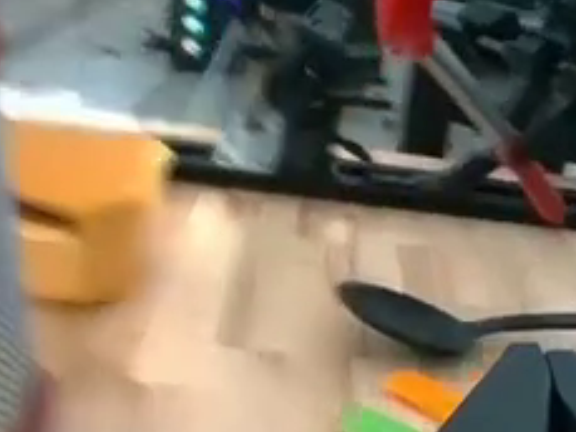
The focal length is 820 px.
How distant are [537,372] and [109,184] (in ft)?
1.55

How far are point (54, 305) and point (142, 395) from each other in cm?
8.4

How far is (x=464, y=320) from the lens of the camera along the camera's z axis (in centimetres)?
48.1

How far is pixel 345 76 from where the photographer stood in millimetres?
722

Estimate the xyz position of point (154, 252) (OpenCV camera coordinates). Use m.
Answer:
(-0.076, 0.022, 0.513)

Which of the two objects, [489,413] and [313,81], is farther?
[313,81]

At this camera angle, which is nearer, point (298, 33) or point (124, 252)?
point (124, 252)

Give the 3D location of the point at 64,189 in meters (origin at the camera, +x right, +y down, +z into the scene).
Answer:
(-0.132, -0.016, 0.540)

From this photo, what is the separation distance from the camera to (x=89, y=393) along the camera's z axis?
15.83 inches

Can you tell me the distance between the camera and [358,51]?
0.71 meters

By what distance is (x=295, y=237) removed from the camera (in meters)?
0.55

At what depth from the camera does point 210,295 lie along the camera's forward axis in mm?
479

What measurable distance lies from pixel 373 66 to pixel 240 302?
32.1cm

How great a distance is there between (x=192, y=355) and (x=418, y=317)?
0.407ft

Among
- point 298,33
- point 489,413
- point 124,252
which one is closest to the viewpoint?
point 489,413

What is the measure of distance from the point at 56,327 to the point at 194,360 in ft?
0.23

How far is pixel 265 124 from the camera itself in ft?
2.28

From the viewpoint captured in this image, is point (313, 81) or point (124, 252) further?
point (313, 81)

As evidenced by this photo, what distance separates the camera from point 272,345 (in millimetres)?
444

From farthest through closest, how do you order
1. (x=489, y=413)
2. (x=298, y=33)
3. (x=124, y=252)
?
(x=298, y=33)
(x=124, y=252)
(x=489, y=413)

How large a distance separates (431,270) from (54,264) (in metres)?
0.22

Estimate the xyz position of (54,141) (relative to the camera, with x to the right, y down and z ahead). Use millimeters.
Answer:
(-133, -43, 524)

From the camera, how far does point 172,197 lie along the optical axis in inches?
22.67
